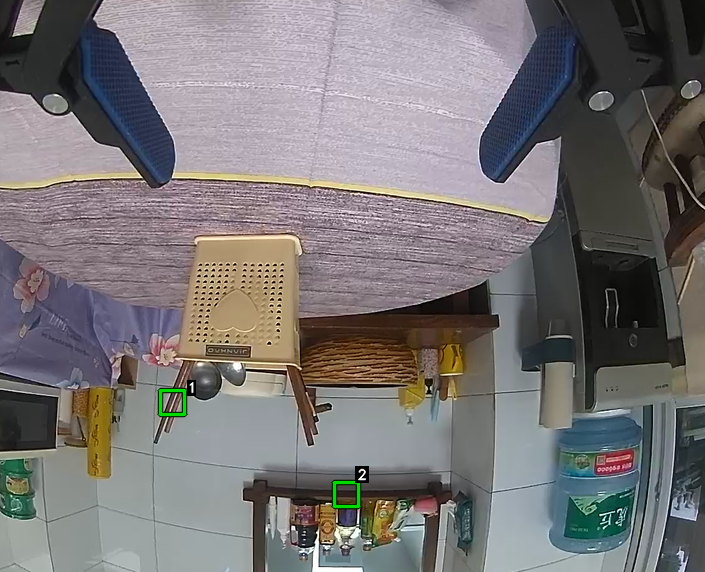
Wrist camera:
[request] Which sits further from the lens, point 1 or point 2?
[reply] point 2
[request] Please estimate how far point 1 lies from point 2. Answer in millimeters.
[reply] 1031 millimeters
